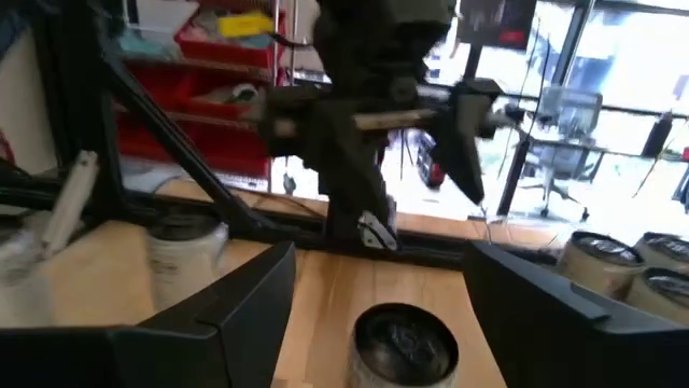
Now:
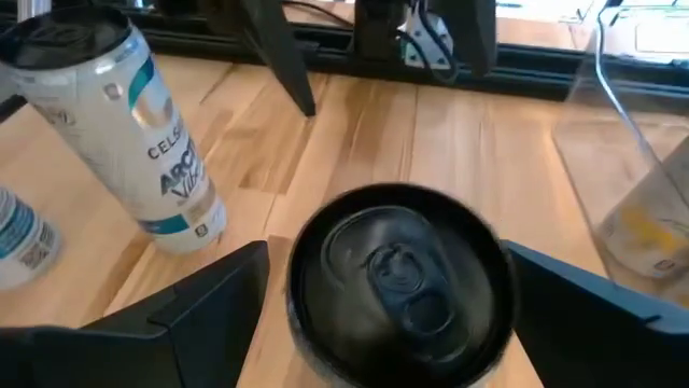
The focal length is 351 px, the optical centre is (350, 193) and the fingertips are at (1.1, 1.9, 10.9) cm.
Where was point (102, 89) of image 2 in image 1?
[199, 256]
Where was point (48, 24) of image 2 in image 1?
[176, 214]
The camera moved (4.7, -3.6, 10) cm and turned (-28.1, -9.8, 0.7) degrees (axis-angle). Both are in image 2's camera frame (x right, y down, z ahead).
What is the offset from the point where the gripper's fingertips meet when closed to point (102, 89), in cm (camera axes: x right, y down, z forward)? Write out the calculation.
Match in image 1: (199, 256)
Lens distortion: small
Without the rotation = (199, 256) rotated by (28.1, 9.8, -0.7) degrees = (263, 82)
Shift in x = 263 - 102 = 161 px
Pixels from centre = 263 - 350 = -87 px
Depth = (focal length * move right - pixels from centre * move ahead) / shift = (351 * 4.7 - (-87) * 10) / 161 = (1649.7 - (-870)) / 161 = 2519.7 / 161 = 15.7 cm
Right of the camera ~ -11.3 cm
Down from the camera ~ -4.7 cm
From the fingertips = (right, down, depth) - fingertips = (-11.3, -4.7, 15.7) - (1.1, 1.9, 10.9) = (-12.4, -6.6, 4.8) cm
If I closed now, would that point be between the fingertips? no
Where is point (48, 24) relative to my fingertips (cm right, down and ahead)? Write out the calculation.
Match in image 1: (176, 214)
Lens distortion: small
Without the rotation = (176, 214) rotated by (28.1, 9.8, -0.7) degrees = (233, 38)
Shift in x = 233 - 48 = 185 px
Pixels from centre = 233 - 350 = -117 px
Depth = (focal length * move right - pixels from centre * move ahead) / shift = (351 * 4.7 - (-117) * 10) / 185 = (1649.7 - (-1170)) / 185 = 2819.7 / 185 = 15.2 cm
Right of the camera ~ -13.3 cm
Down from the camera ~ -7.4 cm
From the fingertips = (right, down, depth) - fingertips = (-13.3, -7.4, 15.2) - (1.1, 1.9, 10.9) = (-14.4, -9.3, 4.3) cm
If I closed now, would that point be between the fingertips? no
